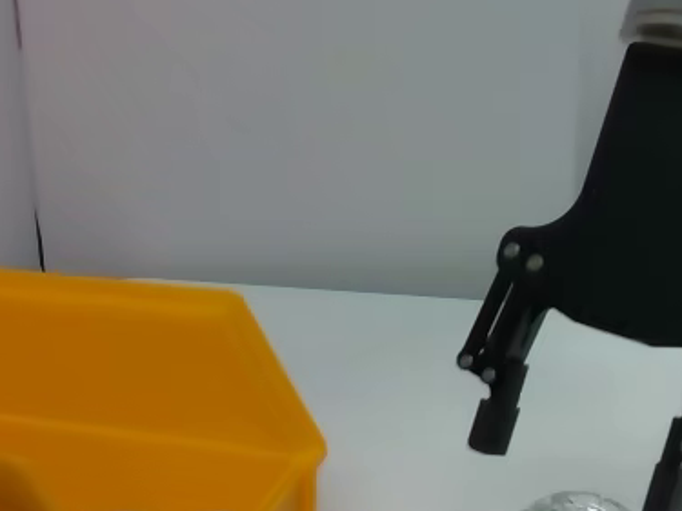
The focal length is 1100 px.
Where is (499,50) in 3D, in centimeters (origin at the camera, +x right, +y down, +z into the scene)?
(10.9, -14.3, 76.3)

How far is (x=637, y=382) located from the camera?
61.9 cm

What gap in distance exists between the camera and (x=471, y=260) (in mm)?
812

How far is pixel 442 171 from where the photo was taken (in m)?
0.795

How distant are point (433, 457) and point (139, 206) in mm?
385

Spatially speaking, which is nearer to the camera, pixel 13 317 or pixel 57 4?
pixel 13 317

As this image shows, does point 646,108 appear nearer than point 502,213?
Yes

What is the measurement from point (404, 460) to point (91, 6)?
43.5 centimetres

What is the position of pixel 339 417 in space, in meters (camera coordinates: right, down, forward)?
(-0.001, 0.086, 0.587)

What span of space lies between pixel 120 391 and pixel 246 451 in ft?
0.183

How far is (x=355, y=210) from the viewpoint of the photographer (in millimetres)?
815

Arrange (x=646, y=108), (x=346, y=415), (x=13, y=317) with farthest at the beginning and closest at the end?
1. (x=346, y=415)
2. (x=13, y=317)
3. (x=646, y=108)

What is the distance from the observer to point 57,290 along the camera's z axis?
0.438 metres

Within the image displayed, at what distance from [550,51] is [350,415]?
31.4 centimetres

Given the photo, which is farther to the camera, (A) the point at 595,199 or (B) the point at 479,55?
(B) the point at 479,55

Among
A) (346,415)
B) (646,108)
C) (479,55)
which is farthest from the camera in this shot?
(479,55)

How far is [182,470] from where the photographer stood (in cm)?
43.5

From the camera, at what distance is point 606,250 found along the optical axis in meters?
0.345

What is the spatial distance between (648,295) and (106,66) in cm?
56.3

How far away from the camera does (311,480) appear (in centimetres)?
41.5

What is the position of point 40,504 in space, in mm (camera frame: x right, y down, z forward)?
(-78, 65, 293)

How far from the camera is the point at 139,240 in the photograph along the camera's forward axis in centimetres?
85.1

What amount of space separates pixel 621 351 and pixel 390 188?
0.730 ft
